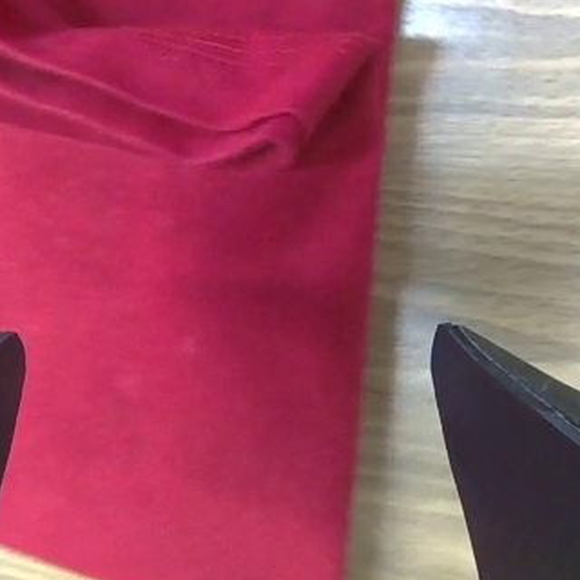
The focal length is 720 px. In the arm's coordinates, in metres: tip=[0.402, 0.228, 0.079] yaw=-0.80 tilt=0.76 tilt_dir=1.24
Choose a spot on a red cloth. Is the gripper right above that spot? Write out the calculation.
Red cloth: at (38, 73)
Where the gripper would land: (299, 290)
Offset right in the image ≈ -0.062 m
Offset up in the image ≈ 0.057 m
Image right, in the arm's axes = (cos(yaw), sin(yaw)) = (cos(-0.80), sin(-0.80)) = (0.697, -0.717)
Image up, in the arm's axes = (-sin(yaw), cos(yaw)) = (0.717, 0.697)
Move = offset right × image right + offset up × image up = -0.062 × (0.697, -0.717) + 0.057 × (0.717, 0.697) = (-0.002, 0.084) m
Goal = tip + move = (0.402, 0.228) + (-0.002, 0.084) = (0.400, 0.312) m
Length of the move = √((-0.002)² + 0.084²) = 0.084 m
Lined up (within 0.02 m)? 0.084 ≥ 0.02, so no
